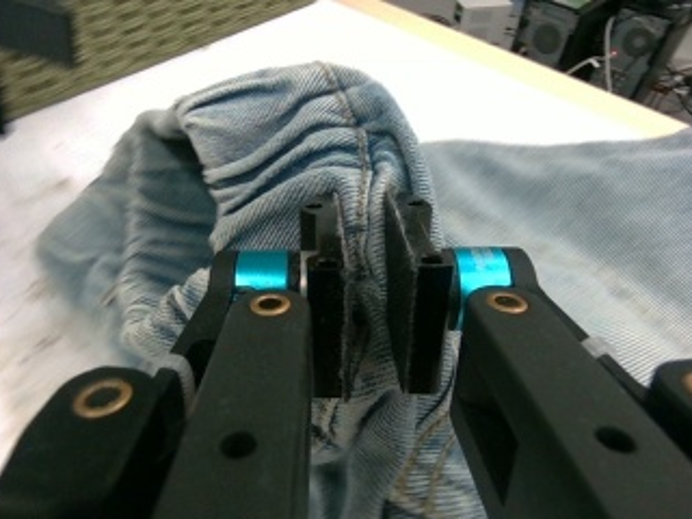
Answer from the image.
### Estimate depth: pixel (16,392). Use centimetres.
17.6 centimetres

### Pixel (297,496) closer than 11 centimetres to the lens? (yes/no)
yes

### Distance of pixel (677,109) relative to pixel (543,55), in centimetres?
61.0 centimetres

